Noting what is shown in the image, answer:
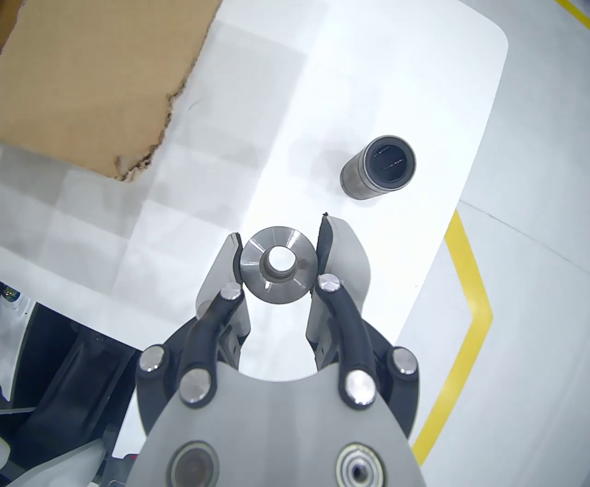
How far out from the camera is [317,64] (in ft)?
0.85

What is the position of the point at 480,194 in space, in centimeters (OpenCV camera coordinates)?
(84.7, -18.8, 89.5)

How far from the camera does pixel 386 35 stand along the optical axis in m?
0.26

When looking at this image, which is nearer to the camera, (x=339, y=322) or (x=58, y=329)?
(x=339, y=322)

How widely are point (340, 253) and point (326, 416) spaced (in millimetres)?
62

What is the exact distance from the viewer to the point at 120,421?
1.659 feet

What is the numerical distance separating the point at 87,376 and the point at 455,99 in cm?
97.8

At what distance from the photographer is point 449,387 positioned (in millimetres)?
904

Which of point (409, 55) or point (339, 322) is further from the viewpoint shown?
point (409, 55)

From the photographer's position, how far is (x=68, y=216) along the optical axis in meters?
0.26

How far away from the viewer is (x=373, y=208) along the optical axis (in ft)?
0.89

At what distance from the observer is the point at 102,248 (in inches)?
10.29

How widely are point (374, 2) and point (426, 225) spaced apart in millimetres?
297

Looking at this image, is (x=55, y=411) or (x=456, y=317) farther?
(x=456, y=317)

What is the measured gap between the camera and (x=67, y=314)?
26.3 cm

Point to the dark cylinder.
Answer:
(379, 166)

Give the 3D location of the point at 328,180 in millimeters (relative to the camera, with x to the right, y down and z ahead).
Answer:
(52, -69, 267)

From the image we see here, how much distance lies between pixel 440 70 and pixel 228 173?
12.08 inches
